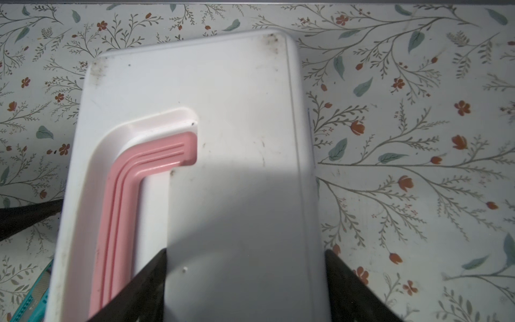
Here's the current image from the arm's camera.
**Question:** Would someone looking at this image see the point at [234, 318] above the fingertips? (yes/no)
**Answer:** No.

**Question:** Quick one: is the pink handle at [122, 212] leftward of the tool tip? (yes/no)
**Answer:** Yes.

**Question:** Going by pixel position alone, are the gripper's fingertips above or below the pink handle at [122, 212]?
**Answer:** Below.

